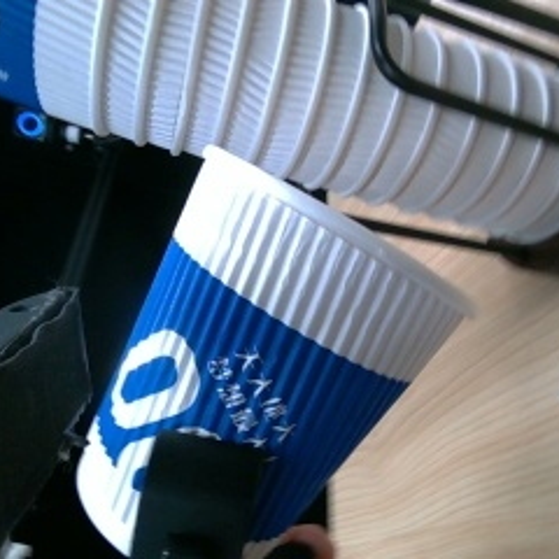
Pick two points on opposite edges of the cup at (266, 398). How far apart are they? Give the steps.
True span: about 5.1 cm
Endpoints: (133, 331), (358, 444)
Apparent span = sqrt((358 - 133)^2 + (444 - 331)^2) = 252 px
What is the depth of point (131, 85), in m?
0.181
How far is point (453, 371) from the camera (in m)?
0.315
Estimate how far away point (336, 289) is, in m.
0.086
